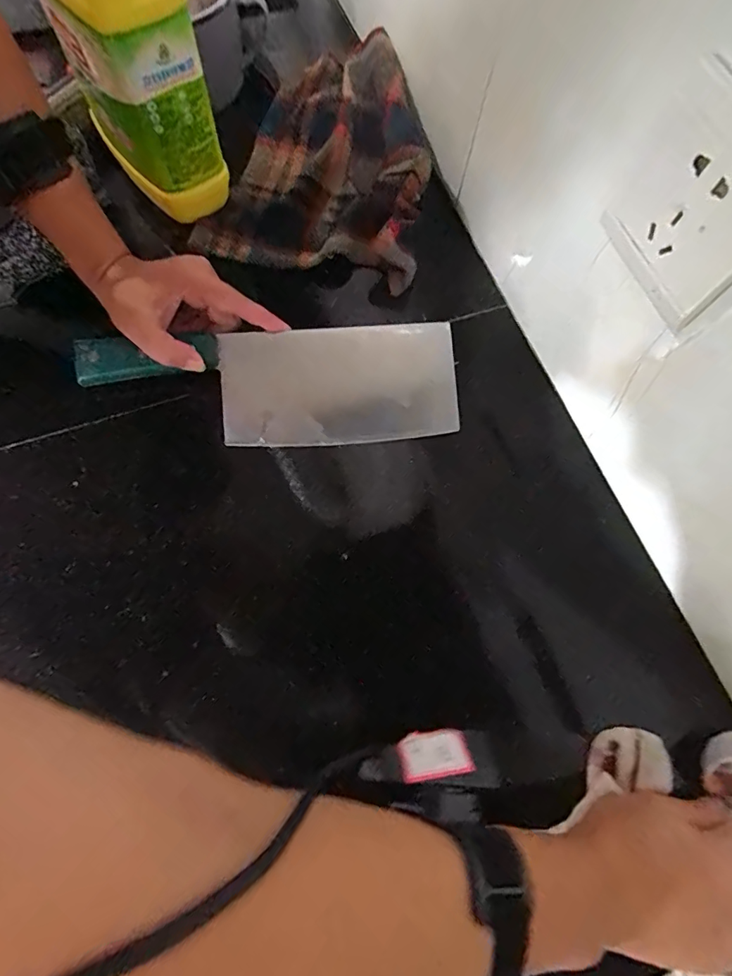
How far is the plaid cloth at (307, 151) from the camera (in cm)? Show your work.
Edges: (372, 31), (320, 264)
Real span: about 23.3 cm
Apparent span = sqrt((372 - 320)^2 + (264 - 31)^2) = 239 px
Focal length: about 460 px
Distance from the camera = focal length * real span / apparent span = 460 * 23.3 / 239 = 44.8 cm
